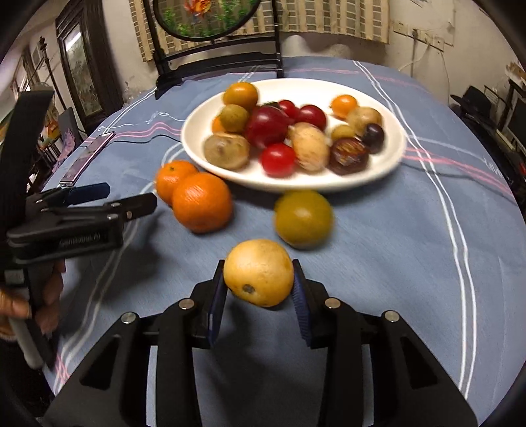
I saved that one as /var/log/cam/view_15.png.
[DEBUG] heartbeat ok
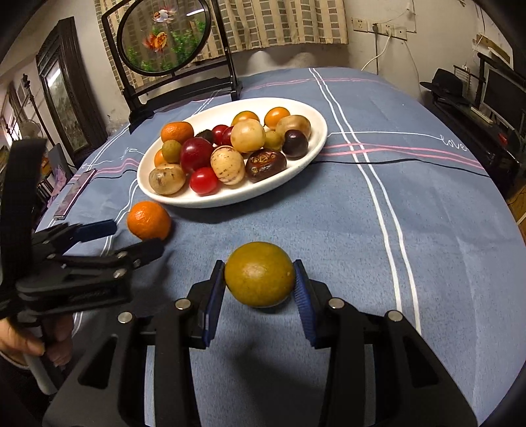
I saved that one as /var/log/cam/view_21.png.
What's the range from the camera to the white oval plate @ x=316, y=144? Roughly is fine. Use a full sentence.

The white oval plate @ x=316, y=144 has a depth from the camera of 201 millimeters.

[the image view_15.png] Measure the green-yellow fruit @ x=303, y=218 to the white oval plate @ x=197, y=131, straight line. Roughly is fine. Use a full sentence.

Measured in 3D, the distance from the green-yellow fruit @ x=303, y=218 to the white oval plate @ x=197, y=131 is 171 millimeters.

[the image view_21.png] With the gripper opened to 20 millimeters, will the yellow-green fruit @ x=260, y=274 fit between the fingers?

no

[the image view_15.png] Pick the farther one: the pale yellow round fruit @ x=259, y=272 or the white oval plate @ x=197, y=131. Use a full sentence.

For the pale yellow round fruit @ x=259, y=272 versus the white oval plate @ x=197, y=131, the deeper object is the white oval plate.

